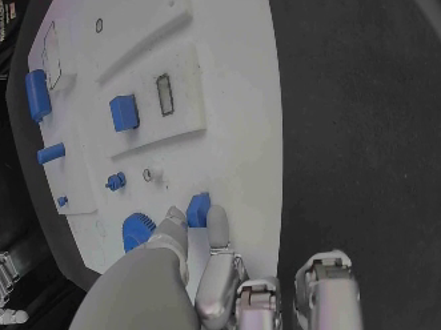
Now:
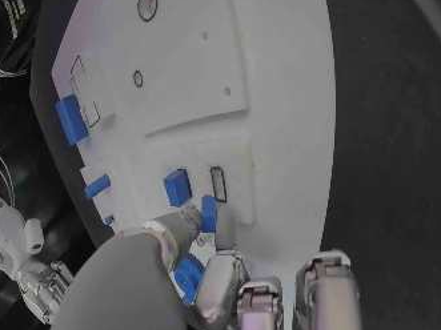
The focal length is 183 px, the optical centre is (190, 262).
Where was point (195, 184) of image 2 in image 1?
[142, 105]
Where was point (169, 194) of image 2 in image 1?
[115, 119]
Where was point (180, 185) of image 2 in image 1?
[127, 107]
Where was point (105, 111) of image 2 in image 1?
[67, 67]
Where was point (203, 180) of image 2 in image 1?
[149, 96]
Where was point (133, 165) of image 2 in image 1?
[88, 124]
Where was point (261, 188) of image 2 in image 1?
[209, 85]
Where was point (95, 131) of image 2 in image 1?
[57, 101]
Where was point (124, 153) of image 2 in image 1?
[80, 114]
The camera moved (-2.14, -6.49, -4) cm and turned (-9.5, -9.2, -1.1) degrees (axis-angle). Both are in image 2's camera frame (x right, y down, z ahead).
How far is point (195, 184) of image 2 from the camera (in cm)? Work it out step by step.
Match in image 1: (142, 105)
Lens distortion: too large to triangulate
Depth by eye: about 14.7 cm
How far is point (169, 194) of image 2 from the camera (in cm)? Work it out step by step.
Match in image 1: (115, 119)
Lens distortion: too large to triangulate
Depth by eye: about 14.7 cm
